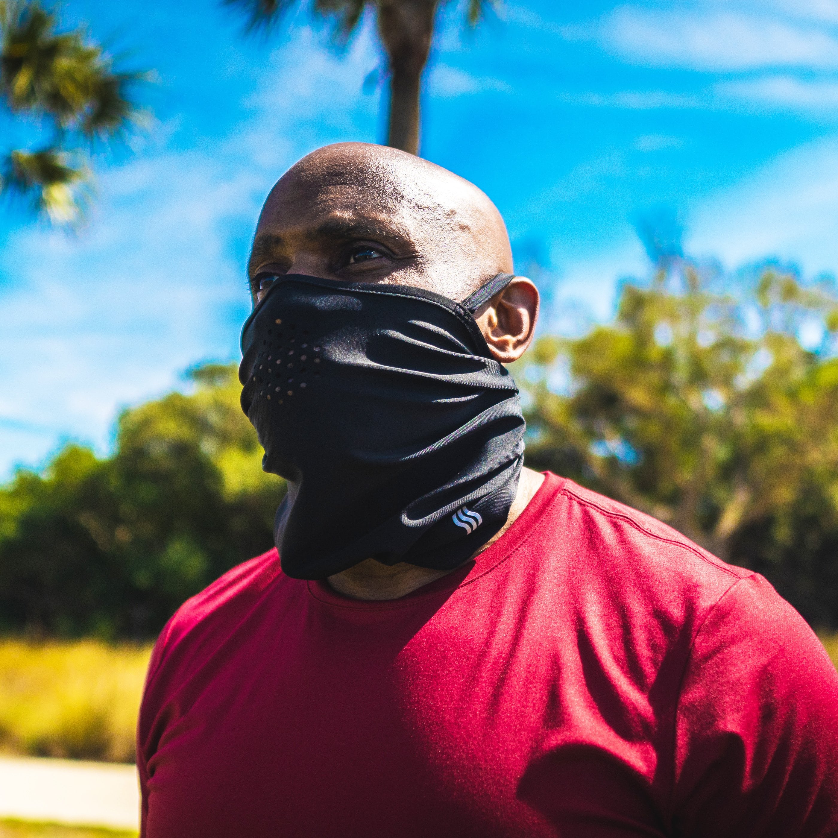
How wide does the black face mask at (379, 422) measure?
23.5cm.
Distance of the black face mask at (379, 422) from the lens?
84.1cm.
